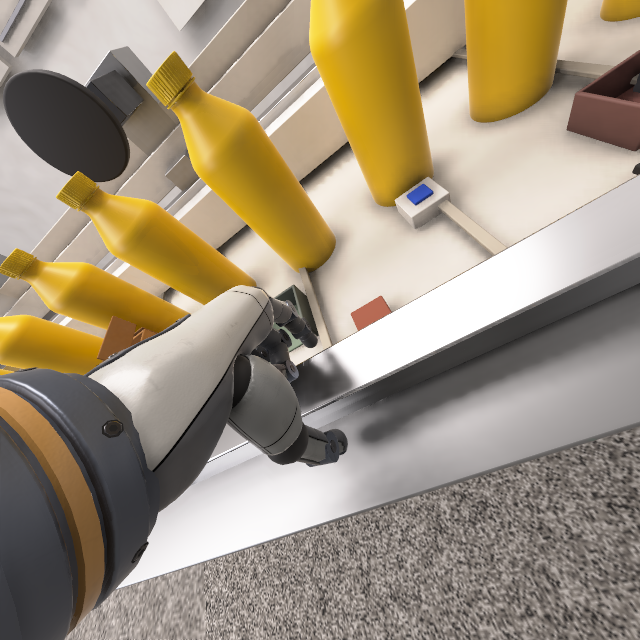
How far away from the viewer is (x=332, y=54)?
27.2 centimetres

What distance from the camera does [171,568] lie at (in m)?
0.213

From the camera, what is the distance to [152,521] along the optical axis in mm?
61

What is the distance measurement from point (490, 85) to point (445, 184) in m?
0.144

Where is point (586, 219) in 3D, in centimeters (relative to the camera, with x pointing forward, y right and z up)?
(12.9, 14.3, 5.4)

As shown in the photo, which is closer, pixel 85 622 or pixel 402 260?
pixel 402 260

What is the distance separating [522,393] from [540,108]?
47.2 cm

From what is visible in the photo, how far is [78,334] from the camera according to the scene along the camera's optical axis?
0.573 metres

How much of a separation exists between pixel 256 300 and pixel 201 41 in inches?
134.95

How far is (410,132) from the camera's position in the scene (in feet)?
1.108

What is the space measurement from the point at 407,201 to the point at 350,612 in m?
1.301

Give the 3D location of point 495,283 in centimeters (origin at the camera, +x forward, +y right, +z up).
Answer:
(13.9, 10.1, 2.1)

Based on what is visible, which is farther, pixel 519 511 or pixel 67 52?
pixel 67 52

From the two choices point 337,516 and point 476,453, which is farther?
point 337,516

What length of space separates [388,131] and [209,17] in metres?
3.157

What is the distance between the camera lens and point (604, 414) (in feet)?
0.402

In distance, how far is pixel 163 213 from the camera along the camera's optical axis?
1.285 ft

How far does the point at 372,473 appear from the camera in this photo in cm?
16.5

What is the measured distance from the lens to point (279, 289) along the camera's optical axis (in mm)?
500

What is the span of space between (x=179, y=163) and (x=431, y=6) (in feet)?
2.043

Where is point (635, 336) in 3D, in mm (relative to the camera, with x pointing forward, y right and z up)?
(129, 169, -9)

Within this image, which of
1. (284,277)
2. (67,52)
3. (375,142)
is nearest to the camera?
(375,142)

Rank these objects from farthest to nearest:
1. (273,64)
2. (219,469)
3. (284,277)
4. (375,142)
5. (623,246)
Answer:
(273,64) > (284,277) > (375,142) > (219,469) > (623,246)
